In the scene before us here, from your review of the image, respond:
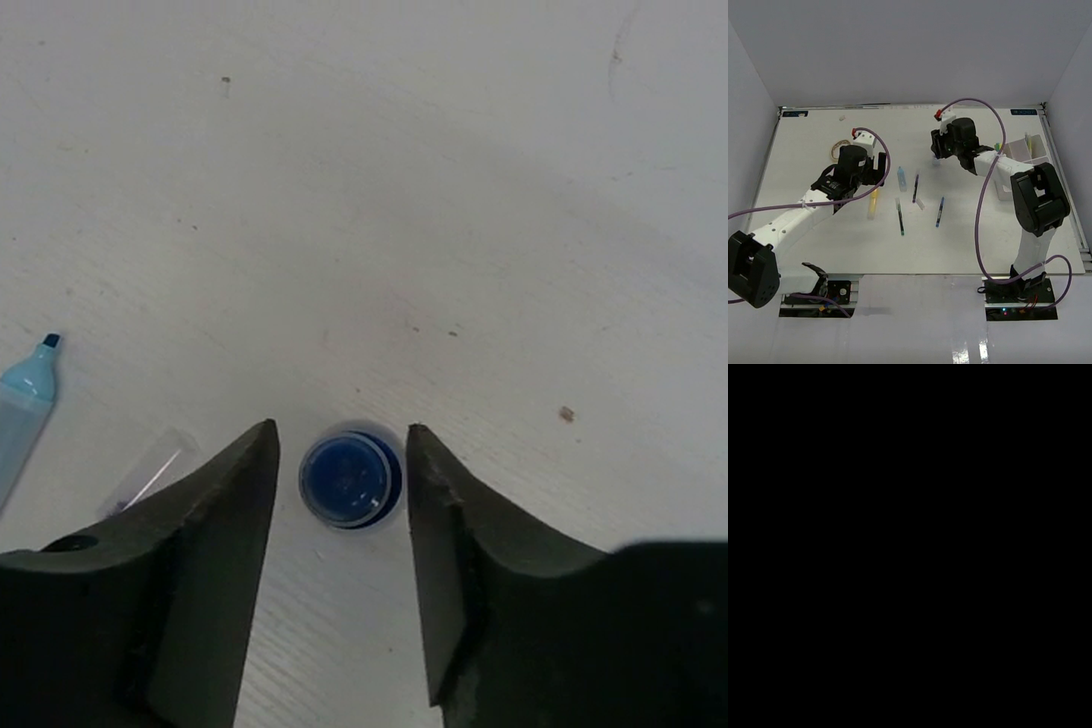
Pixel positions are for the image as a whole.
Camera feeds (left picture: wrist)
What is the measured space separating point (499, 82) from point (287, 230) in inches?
4.54

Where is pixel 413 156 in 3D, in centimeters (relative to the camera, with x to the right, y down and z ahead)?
(2.1, -8.9, 25.8)

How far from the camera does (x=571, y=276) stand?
246 mm

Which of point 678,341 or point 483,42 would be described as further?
point 483,42

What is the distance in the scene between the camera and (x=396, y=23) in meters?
0.269

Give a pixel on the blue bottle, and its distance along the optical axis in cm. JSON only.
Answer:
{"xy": [351, 478], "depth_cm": 13.5}

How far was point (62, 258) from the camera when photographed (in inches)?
9.99

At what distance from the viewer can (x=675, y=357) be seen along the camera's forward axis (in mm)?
239

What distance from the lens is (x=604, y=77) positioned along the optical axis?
0.262 meters

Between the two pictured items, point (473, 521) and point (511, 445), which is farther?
point (511, 445)

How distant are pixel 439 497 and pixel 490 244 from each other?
172 mm

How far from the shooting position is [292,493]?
9.21 inches

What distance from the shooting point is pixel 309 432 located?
0.238m

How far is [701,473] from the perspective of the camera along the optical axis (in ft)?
0.758

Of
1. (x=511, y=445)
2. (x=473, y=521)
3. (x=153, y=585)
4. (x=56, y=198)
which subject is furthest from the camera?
(x=56, y=198)

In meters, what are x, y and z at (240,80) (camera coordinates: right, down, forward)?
(-0.055, -0.127, 0.266)

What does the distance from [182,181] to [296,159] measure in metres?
0.050

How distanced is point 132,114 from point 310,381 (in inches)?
5.73
